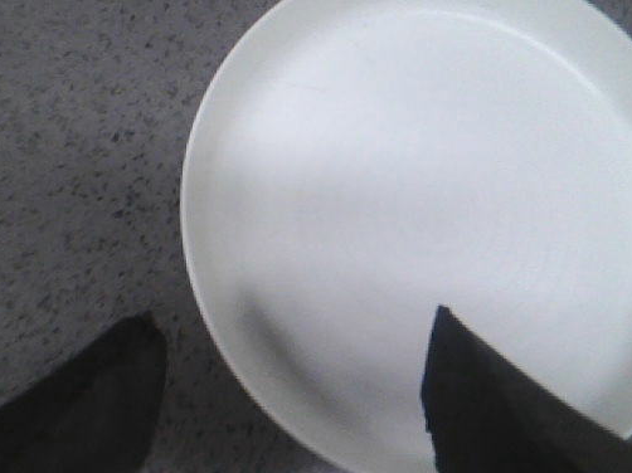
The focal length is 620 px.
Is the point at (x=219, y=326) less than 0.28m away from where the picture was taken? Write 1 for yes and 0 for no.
1
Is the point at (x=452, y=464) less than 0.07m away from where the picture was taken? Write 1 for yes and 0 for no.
0
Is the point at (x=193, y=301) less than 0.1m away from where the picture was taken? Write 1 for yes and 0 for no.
0
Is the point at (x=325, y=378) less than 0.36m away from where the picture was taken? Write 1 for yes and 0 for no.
1
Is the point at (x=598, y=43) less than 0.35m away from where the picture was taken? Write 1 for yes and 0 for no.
1
